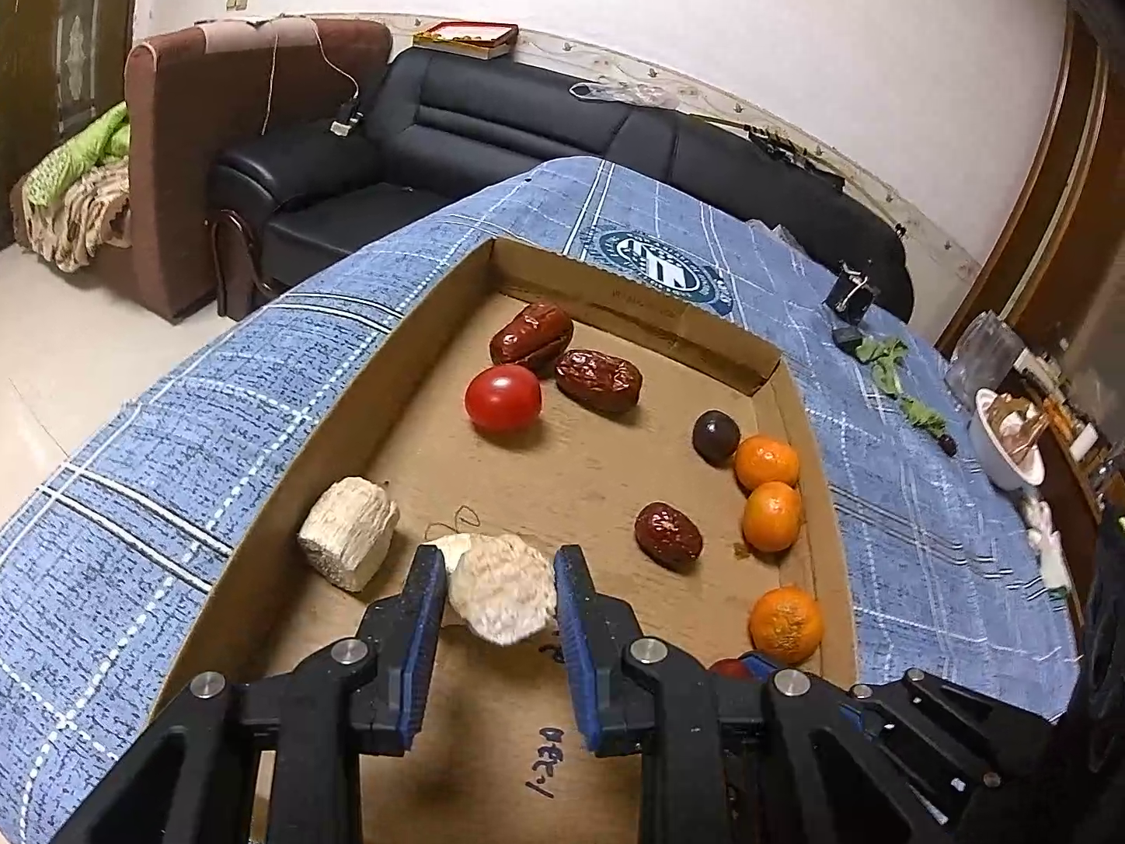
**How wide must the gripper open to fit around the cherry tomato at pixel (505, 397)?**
3.2 centimetres

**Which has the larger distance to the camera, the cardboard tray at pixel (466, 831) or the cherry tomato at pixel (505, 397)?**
the cherry tomato

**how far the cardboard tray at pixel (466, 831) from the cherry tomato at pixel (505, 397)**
15.9 centimetres

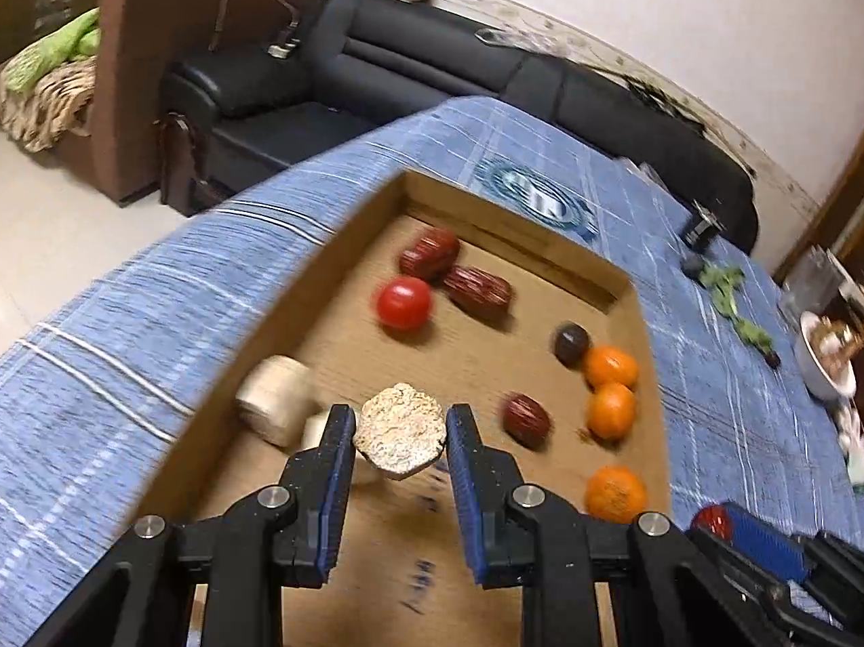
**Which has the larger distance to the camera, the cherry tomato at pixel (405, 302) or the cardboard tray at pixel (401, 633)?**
the cherry tomato

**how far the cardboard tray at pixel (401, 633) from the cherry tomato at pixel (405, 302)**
15.7 centimetres

